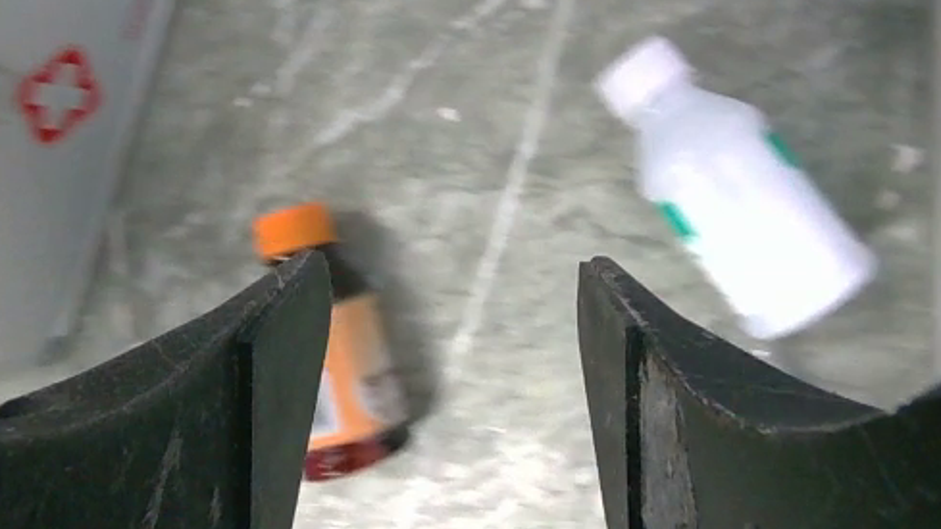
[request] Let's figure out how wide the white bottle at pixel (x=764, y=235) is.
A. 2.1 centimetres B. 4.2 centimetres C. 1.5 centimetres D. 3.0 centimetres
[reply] B
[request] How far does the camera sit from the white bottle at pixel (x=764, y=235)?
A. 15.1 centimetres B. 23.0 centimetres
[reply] B
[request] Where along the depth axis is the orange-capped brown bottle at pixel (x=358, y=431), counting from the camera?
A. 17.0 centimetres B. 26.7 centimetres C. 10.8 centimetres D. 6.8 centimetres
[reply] B
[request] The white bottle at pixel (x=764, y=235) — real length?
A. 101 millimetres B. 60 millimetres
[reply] A
